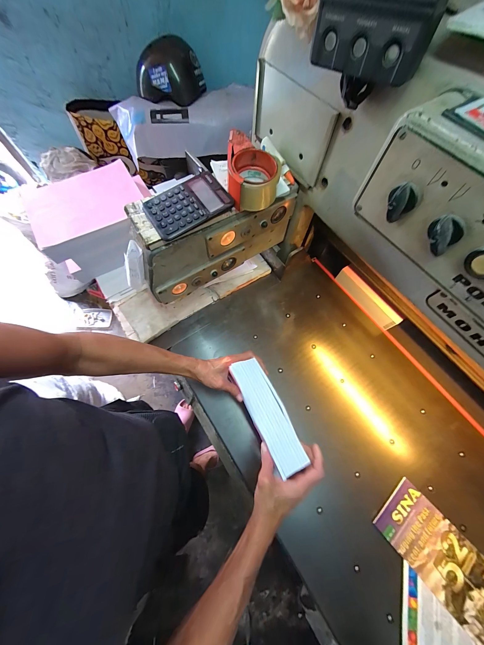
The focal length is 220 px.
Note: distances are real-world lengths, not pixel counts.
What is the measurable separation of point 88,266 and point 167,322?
0.948 ft

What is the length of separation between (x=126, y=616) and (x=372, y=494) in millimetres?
516

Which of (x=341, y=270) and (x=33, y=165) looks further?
(x=33, y=165)

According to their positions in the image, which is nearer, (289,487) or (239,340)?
(289,487)

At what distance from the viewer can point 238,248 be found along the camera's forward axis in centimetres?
53.5

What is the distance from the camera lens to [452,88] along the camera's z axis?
0.240m

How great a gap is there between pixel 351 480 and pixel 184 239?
64.3 centimetres

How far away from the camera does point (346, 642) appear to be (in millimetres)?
408

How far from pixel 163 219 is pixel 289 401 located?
49.9 cm

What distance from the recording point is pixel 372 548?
467 millimetres

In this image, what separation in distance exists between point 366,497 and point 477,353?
381mm

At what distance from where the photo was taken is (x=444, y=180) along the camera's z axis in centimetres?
22.8

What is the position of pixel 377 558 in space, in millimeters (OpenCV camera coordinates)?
(280, 488, 461)

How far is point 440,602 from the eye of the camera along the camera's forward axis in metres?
0.435

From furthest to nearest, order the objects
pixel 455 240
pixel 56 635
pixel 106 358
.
1. pixel 106 358
2. pixel 455 240
3. pixel 56 635

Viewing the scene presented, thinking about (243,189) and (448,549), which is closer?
(243,189)

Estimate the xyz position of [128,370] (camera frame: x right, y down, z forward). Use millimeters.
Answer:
(-220, 94, 432)

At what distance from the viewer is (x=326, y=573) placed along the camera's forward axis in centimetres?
45.6

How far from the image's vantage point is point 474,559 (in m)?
0.462

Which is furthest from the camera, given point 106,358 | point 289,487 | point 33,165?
point 33,165

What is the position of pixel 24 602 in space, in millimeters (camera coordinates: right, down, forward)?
(-130, 169, 134)

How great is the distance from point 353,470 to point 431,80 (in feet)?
2.235

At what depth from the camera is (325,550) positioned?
0.468 meters
